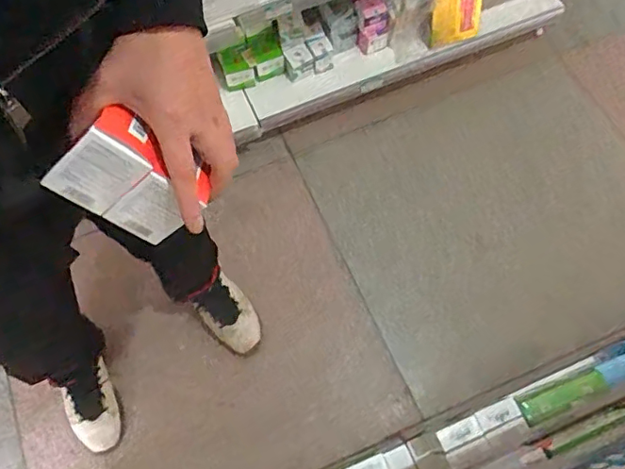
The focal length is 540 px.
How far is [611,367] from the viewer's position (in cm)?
104.1

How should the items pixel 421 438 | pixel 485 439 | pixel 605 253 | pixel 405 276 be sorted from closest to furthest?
1. pixel 485 439
2. pixel 421 438
3. pixel 405 276
4. pixel 605 253

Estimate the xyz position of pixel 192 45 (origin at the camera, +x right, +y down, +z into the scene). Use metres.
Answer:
(-0.089, -0.140, 0.389)

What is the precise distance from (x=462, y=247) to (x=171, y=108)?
1095mm

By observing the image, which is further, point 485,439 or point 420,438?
point 420,438

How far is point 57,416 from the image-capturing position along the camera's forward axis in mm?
1170

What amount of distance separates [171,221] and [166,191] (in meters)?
0.03

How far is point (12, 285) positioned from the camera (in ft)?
1.91

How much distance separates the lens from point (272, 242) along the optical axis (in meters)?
1.32

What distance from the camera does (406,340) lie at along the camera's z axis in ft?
4.13

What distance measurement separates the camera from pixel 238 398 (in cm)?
118.1

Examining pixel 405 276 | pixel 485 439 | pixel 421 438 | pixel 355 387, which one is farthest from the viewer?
pixel 405 276

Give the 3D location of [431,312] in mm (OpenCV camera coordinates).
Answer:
(276, 181, 1309)

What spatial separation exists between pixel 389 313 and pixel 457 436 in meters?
0.37

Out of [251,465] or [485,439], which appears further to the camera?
[251,465]

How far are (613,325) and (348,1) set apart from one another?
1087mm

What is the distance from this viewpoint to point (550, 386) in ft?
3.53

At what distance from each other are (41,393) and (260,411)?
48.6 centimetres

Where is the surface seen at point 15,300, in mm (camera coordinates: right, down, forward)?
(-335, 74, 596)

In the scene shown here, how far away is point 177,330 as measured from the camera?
1.22 m

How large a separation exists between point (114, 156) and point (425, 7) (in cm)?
110.5

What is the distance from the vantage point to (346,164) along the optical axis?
1.43 meters
